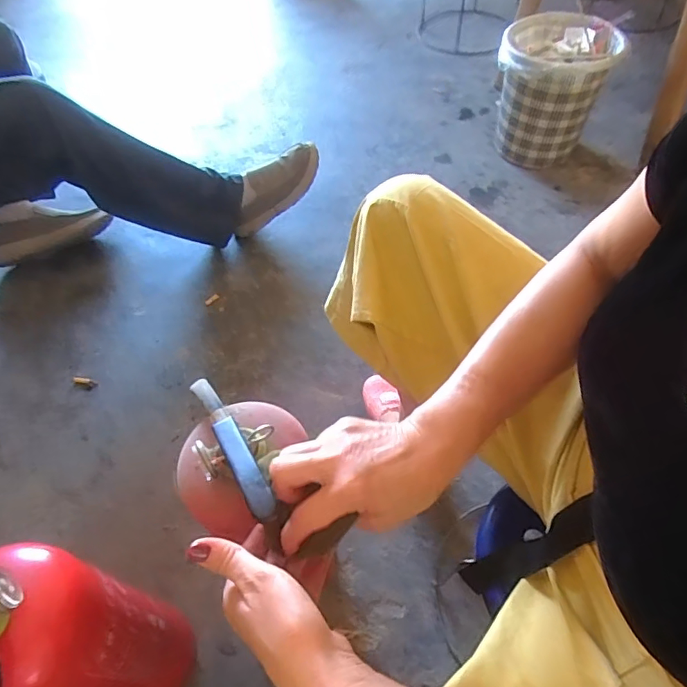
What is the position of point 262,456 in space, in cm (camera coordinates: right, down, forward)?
(-7.1, 10.0, 44.0)

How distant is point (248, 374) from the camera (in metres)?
1.002

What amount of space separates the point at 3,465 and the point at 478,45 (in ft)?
5.527

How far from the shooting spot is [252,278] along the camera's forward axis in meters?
1.133

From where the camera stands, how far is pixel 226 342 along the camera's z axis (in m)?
1.034

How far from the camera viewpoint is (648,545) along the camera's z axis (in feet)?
0.749

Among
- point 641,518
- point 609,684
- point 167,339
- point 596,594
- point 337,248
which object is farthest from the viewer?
point 337,248

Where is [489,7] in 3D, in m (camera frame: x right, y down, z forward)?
(0.476, -1.092, 1.616)

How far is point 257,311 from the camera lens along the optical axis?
1.075m

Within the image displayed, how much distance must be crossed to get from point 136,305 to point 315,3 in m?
1.476

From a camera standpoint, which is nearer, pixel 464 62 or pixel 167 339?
pixel 167 339

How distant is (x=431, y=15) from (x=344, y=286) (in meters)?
1.505

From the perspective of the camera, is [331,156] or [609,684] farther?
[331,156]

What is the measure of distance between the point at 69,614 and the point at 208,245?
2.850ft

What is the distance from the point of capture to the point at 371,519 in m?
0.376

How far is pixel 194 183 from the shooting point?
1063mm

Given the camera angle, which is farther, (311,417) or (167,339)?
(167,339)

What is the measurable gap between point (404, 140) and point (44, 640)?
1.380m

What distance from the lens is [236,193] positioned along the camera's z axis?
1120 millimetres

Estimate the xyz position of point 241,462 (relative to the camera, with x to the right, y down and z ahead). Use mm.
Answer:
(-81, 94, 392)

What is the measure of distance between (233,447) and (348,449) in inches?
3.90

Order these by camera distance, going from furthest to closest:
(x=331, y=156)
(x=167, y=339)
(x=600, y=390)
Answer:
1. (x=331, y=156)
2. (x=167, y=339)
3. (x=600, y=390)

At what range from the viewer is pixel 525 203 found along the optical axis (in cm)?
119.3
